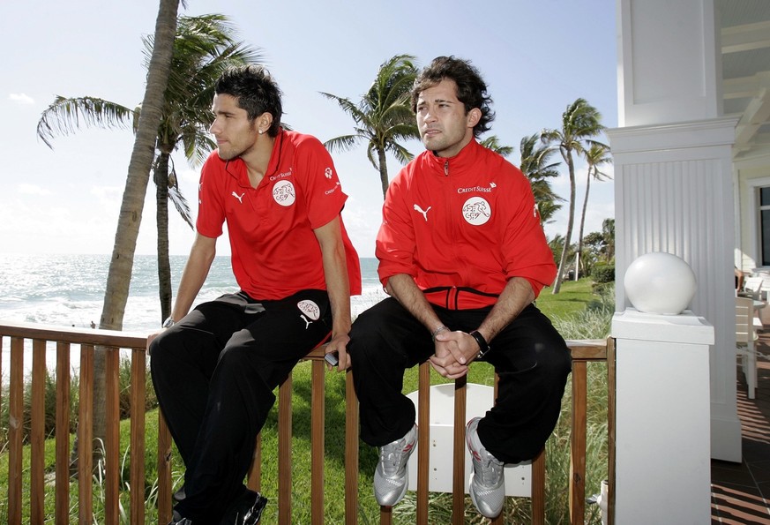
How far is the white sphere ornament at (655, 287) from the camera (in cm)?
157.4
